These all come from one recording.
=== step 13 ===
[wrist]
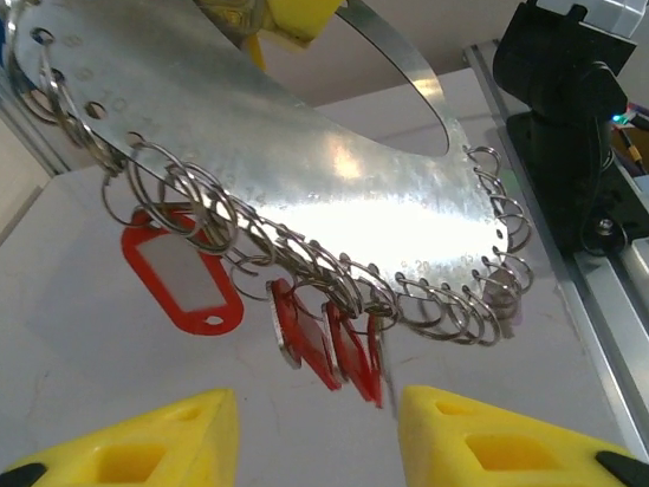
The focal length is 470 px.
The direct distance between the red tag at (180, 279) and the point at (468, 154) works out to 0.119 m.
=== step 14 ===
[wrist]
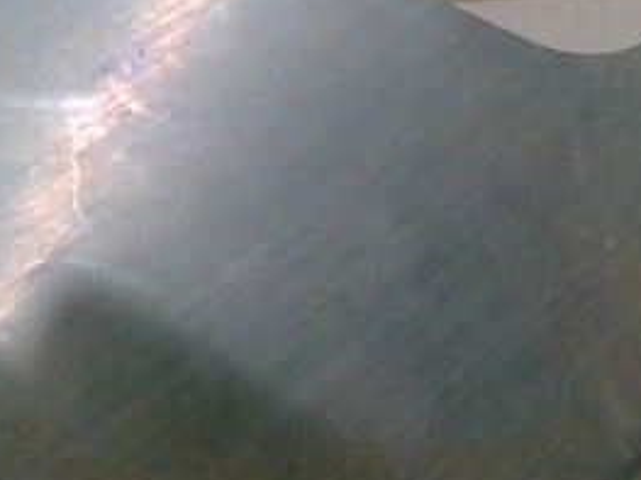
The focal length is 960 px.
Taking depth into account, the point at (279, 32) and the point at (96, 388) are 0.028 m apart.
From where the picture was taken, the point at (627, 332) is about 0.070 m away.
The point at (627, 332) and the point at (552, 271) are 0.007 m apart.
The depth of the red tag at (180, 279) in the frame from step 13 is 0.117 m.
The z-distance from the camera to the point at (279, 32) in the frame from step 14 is 0.068 m.
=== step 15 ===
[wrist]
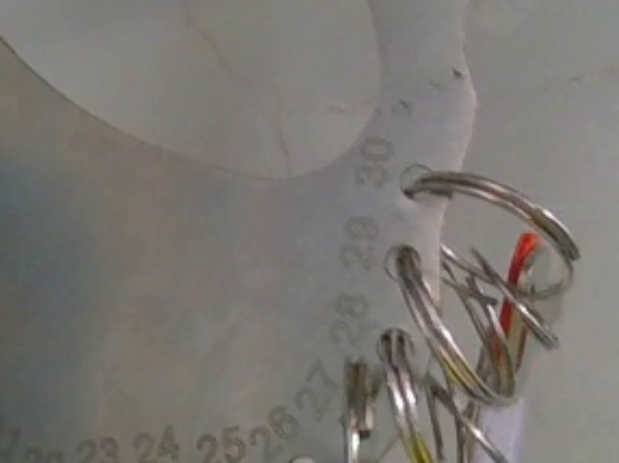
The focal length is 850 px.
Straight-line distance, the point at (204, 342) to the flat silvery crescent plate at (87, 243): 0.032 m.
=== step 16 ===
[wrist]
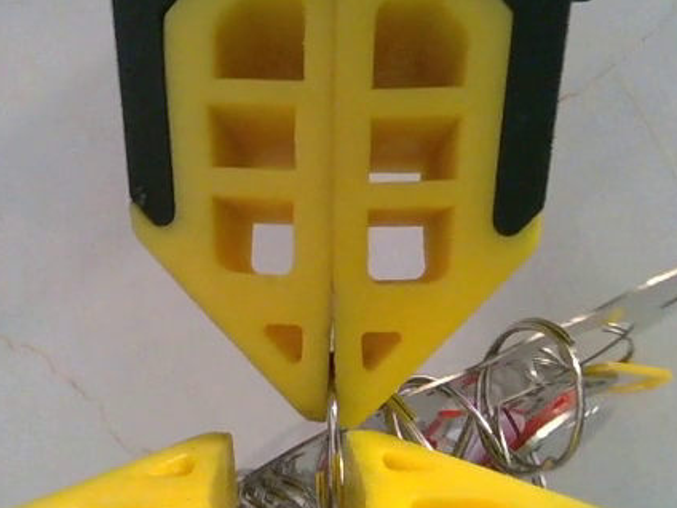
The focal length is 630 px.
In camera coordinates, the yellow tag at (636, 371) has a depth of 0.249 m.
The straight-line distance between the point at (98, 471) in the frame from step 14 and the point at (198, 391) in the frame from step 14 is 0.008 m.
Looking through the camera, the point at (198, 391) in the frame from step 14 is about 0.066 m away.
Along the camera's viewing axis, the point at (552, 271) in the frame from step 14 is 0.070 m out.
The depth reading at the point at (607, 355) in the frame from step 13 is 0.312 m.
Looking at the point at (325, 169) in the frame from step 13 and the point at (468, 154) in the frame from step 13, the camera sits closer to the point at (325, 169) in the frame from step 13.
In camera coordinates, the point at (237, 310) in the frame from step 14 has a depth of 0.067 m.
